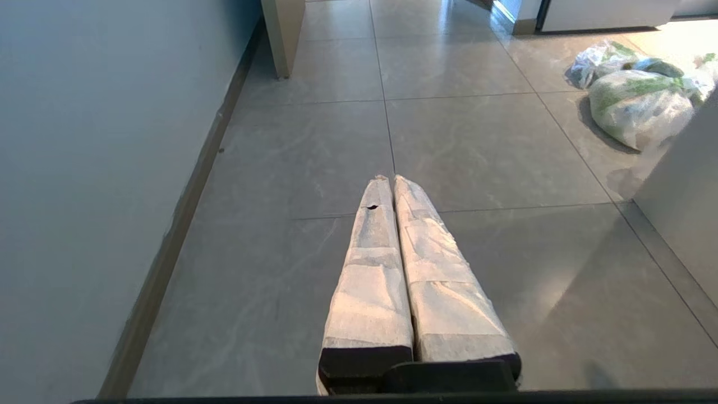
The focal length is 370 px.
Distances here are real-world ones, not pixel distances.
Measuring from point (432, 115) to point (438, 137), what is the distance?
0.139m

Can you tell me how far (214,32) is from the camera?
130.6 cm

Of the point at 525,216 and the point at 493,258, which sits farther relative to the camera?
the point at 525,216

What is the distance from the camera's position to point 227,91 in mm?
1406

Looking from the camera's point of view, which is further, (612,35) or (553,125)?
(612,35)

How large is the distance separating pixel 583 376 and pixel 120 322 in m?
0.917

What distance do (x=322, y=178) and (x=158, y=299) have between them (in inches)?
21.85

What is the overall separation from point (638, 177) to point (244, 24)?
169.5cm

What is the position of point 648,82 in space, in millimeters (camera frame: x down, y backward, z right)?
(-416, -1205, 963)

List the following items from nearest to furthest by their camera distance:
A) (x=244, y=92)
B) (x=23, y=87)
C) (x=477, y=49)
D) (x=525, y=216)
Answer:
(x=23, y=87), (x=525, y=216), (x=244, y=92), (x=477, y=49)

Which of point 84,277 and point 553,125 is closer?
point 84,277

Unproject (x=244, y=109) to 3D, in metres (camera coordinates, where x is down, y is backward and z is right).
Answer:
(-0.387, -1.442, -0.452)

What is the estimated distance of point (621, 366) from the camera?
0.729m

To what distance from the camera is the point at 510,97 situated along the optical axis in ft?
4.727

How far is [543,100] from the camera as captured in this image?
141.8 cm

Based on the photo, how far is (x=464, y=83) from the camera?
1.523 meters

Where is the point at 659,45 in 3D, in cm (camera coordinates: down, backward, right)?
(-77.2, -172.0, 142.9)

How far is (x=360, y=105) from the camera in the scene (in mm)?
1434

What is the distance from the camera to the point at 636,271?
87.7cm

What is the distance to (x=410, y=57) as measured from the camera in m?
1.716

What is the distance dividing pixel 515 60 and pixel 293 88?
1.006 m

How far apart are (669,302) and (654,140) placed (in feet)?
1.906

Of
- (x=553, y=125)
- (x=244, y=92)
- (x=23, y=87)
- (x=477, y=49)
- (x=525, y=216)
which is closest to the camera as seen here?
(x=23, y=87)
